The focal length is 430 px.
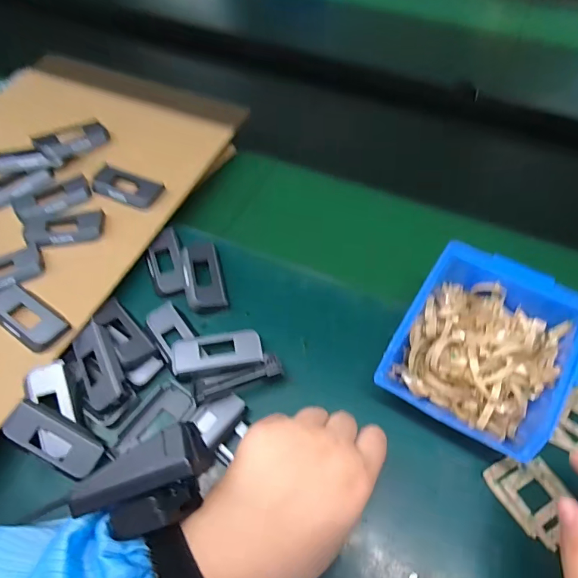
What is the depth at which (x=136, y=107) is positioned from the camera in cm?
52.7

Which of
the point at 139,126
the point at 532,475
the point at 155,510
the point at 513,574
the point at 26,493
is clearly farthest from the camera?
the point at 139,126

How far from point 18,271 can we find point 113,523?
27.7cm

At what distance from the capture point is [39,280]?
40.0 cm

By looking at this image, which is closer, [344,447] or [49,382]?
[344,447]

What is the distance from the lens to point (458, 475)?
0.989 ft

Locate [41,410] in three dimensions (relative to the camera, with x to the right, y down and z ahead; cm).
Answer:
(-19.2, 9.7, 32.8)

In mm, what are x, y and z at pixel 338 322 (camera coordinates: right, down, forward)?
(45, 34, 381)

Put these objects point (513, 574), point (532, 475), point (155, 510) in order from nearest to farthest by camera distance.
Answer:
1. point (155, 510)
2. point (513, 574)
3. point (532, 475)

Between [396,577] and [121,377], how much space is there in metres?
0.259

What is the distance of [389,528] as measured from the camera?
0.938 ft

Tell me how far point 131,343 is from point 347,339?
18.7 cm

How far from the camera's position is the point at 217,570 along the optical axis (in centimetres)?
19.5

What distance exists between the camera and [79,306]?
382 mm

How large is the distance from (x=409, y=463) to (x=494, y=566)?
0.295ft

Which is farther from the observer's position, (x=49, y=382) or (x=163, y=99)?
(x=163, y=99)

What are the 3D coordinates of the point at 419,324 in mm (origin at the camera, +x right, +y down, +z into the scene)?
(107, 31, 345)

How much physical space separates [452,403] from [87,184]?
16.10 inches

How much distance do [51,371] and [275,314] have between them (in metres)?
0.190

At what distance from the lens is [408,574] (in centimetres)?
27.0

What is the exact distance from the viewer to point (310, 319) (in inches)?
15.26

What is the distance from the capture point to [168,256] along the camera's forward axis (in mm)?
425

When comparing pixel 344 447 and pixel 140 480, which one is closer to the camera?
pixel 140 480
